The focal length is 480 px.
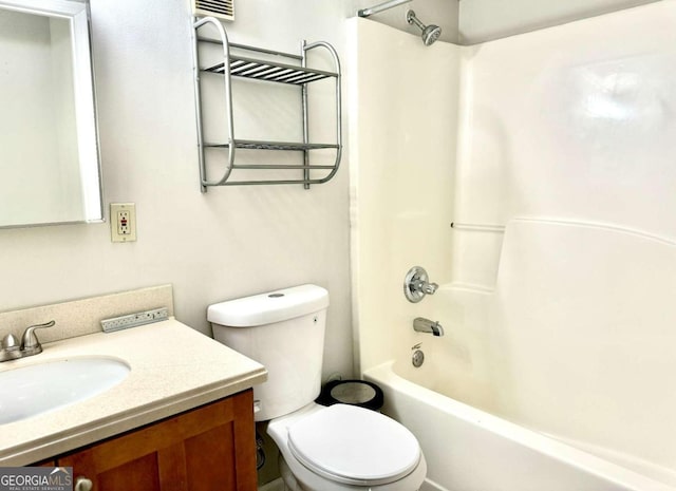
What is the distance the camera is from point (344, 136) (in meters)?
1.92

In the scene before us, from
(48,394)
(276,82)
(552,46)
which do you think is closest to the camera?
(48,394)

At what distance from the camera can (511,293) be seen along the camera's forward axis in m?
2.15

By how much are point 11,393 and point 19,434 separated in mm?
332

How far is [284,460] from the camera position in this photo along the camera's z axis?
1.55 metres

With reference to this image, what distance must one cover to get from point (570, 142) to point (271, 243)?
4.32ft

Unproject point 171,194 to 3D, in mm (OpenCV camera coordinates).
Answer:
(-514, -157, 1478)

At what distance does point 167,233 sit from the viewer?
58.3 inches

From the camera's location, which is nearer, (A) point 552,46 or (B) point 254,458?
(B) point 254,458

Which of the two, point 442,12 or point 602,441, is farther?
point 442,12

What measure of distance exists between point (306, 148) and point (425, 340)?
1145 mm

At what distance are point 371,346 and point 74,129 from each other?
135cm

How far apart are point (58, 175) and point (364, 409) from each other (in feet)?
3.79

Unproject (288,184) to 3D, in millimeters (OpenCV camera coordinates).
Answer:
(-181, -226, 1761)

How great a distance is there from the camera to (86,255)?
4.38 feet

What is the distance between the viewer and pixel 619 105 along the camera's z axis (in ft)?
6.12

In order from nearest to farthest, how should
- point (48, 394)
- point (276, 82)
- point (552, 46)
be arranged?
point (48, 394) < point (276, 82) < point (552, 46)

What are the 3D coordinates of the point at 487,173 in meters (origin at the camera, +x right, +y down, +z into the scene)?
(0.72, -0.34, 2.29)

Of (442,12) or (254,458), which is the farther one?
(442,12)

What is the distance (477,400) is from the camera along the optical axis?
223cm

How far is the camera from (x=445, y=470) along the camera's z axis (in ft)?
5.71

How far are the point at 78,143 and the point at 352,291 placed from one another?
3.79ft

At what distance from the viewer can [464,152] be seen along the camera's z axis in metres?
2.37
